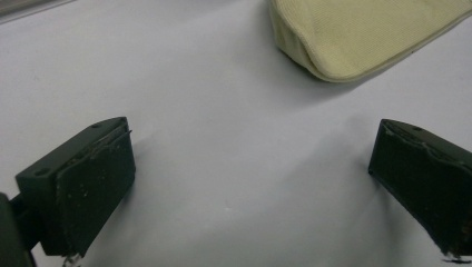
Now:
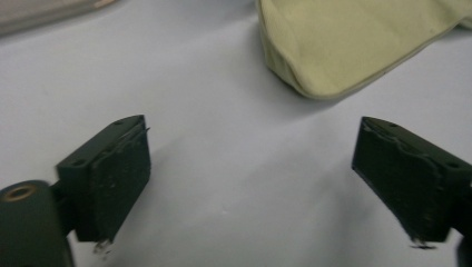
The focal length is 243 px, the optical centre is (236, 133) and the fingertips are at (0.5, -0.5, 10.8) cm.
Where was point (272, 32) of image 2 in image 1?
[282, 6]
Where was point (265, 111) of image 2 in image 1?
[274, 97]
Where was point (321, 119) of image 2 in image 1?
[337, 105]
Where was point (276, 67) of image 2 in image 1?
[287, 46]
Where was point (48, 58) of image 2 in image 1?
[39, 41]
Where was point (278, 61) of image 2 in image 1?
[290, 40]
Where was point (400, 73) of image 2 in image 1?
[430, 52]
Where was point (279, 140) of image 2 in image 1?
[290, 130]
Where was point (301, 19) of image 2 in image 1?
out of view
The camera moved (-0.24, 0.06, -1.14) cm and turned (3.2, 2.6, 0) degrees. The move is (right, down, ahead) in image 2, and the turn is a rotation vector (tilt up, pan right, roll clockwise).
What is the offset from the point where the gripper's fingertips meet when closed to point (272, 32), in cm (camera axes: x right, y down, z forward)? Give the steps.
Same point in image 1: (282, 6)
Lens distortion: small
Without the rotation = (282, 6) rotated by (-3.2, -2.6, 0) degrees = (270, 24)
Disparity in y = 24 − 32 = -8 px, too small to triangulate
Depth ≈ 13.4 cm
Right of the camera = (x − centre x) × depth ÷ focal length = (272 − 236) × 13.4 ÷ 243 = 2.0 cm
Down from the camera = (y − centre y) × depth ÷ focal length = (32 − 133) × 13.4 ÷ 243 = -5.6 cm
Offset = (right, down, depth) − fingertips = (2.0, -5.6, 13.4) − (0.5, -0.5, 10.8) = (1.5, -5.1, 2.6) cm
Would the fingertips close on that exact spot? no
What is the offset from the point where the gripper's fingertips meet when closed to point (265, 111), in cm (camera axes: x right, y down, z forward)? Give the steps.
Same point in image 1: (274, 97)
Lens distortion: small
Without the rotation = (274, 97) rotated by (-3.2, -2.6, 0) degrees = (263, 111)
Disparity in x = 263 − 265 = -2 px, too small to triangulate
Depth ≈ 12.1 cm
Right of the camera = (x − centre x) × depth ÷ focal length = (265 − 236) × 12.1 ÷ 243 = 1.4 cm
Down from the camera = (y − centre y) × depth ÷ focal length = (111 − 133) × 12.1 ÷ 243 = -1.1 cm
Offset = (right, down, depth) − fingertips = (1.4, -1.1, 12.1) − (0.5, -0.5, 10.8) = (0.9, -0.6, 1.3) cm
Would the fingertips close on that exact spot? maybe
